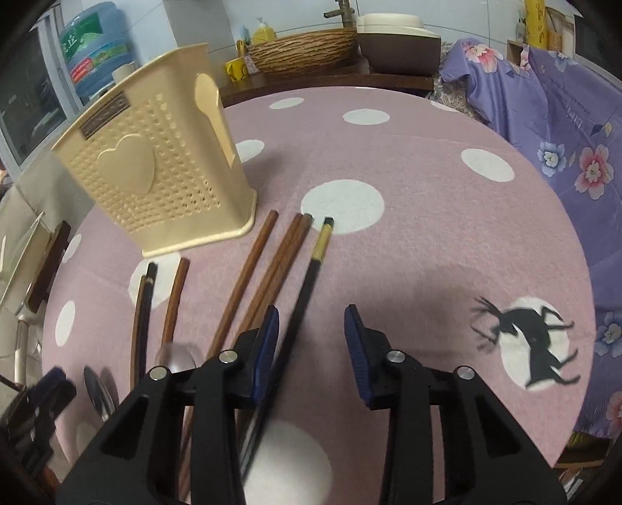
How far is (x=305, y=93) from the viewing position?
17.35 inches

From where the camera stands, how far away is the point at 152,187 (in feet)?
0.478

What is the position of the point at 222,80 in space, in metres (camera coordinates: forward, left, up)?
(0.781, 0.380, 0.731)

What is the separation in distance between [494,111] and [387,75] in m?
0.304

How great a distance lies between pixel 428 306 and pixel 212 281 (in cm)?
15.5

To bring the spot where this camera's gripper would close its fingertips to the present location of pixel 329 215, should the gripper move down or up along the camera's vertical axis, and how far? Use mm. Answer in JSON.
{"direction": "up", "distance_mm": 66}

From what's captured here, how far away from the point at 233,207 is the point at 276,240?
43 mm

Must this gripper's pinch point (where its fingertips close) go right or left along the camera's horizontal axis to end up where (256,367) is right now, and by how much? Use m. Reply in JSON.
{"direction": "left", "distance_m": 0.021}

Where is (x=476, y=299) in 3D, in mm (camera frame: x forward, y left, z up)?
(127, -108, -32)

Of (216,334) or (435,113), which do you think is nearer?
(216,334)

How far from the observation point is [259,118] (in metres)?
0.380

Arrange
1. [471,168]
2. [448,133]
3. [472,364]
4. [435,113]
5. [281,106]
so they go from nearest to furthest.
[472,364], [471,168], [448,133], [435,113], [281,106]

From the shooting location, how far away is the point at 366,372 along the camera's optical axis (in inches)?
2.95

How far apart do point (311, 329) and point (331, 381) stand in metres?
0.034

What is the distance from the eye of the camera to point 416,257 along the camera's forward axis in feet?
0.509

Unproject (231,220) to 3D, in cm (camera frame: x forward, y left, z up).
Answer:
(18.7, 6.6, 2.5)

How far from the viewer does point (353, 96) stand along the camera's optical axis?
0.378 m

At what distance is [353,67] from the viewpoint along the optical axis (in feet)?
1.881

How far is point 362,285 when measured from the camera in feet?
0.495

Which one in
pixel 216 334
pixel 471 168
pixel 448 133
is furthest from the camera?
pixel 448 133

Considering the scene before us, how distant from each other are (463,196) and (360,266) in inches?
4.87

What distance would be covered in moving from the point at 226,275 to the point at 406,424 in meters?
0.159

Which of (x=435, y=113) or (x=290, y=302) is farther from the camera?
(x=435, y=113)

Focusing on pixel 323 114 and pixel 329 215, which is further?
pixel 323 114

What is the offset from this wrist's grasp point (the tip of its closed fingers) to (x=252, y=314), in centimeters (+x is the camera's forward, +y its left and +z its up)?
(1.7, 3.9, -0.4)

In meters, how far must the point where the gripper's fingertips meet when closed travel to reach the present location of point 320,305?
0.019

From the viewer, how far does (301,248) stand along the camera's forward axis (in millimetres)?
178
